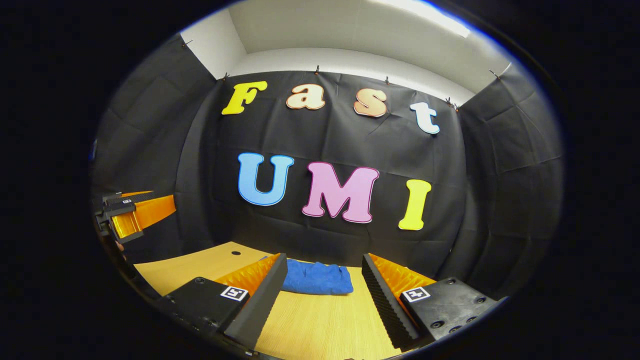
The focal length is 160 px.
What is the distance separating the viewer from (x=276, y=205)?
0.787 metres

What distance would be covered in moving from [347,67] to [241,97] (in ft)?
2.412

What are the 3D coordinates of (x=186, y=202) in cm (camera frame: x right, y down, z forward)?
(-83.4, 12.9, 71.6)

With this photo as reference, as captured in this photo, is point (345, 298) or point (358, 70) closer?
point (345, 298)

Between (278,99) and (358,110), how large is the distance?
0.459 meters

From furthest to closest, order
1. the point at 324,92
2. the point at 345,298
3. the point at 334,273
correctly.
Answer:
the point at 324,92 → the point at 334,273 → the point at 345,298

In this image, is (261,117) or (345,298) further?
(261,117)

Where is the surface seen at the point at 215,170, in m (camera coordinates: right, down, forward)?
(-0.639, -0.096, 0.806)

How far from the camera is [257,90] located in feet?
2.600

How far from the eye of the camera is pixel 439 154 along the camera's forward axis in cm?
69.7

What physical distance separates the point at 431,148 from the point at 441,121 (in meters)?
0.248

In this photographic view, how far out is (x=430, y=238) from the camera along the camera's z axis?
27.32 inches

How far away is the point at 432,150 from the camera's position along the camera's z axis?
2.307ft

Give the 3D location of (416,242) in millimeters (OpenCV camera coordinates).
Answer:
(517, 361, 707)

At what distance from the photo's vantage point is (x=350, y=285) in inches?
20.53

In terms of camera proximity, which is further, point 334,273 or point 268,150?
point 268,150

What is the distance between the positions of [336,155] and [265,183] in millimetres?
389

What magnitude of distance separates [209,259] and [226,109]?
98.1cm

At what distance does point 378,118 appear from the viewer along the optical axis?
29.20 inches

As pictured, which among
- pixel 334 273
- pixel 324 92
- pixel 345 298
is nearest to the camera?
pixel 345 298

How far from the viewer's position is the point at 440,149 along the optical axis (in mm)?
696

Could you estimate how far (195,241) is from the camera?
74.3 centimetres

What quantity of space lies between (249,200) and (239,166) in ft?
0.733
